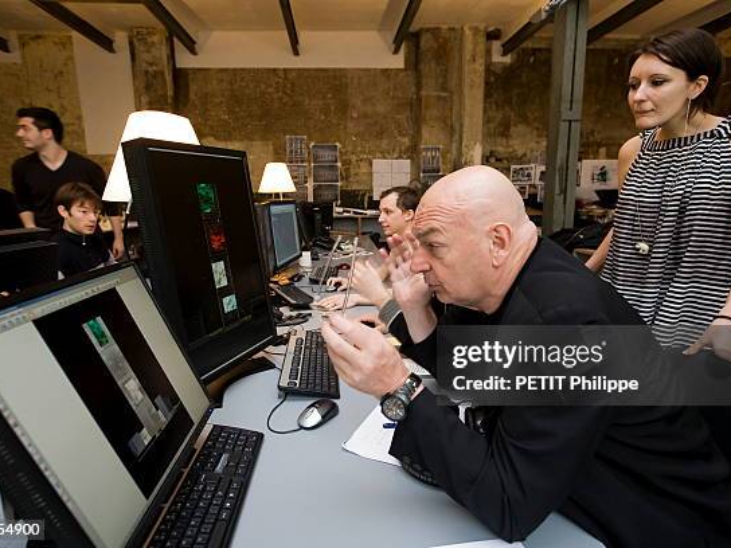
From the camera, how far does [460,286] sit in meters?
0.87

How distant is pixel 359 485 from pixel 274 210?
6.78 ft

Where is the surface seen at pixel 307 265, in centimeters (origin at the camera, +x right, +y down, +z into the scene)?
(-43, -6, 331)

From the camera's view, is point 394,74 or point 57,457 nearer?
point 57,457

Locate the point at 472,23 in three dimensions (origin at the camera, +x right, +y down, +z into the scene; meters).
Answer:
(1.60, -3.76, 6.81)

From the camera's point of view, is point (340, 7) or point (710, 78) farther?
point (340, 7)

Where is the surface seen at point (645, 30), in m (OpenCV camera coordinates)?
(4.45, -3.88, 7.22)

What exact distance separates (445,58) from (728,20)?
3.79 metres

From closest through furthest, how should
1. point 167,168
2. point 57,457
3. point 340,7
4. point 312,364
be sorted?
point 57,457 < point 167,168 < point 312,364 < point 340,7

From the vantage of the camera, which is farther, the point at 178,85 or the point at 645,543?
the point at 178,85

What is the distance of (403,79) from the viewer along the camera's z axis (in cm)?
723

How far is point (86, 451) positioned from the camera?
56 cm

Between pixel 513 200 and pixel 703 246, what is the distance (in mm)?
874

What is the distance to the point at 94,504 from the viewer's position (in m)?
0.54

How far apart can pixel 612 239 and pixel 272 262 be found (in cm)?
161

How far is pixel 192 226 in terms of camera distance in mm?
1120

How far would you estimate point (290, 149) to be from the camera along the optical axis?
731 cm

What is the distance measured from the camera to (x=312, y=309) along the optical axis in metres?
2.07

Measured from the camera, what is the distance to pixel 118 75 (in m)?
6.79

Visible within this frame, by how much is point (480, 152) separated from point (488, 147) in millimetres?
593

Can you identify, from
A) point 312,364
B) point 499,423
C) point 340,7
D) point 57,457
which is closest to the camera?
point 57,457

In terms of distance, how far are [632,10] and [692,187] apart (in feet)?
19.4

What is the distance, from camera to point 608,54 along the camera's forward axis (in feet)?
24.5
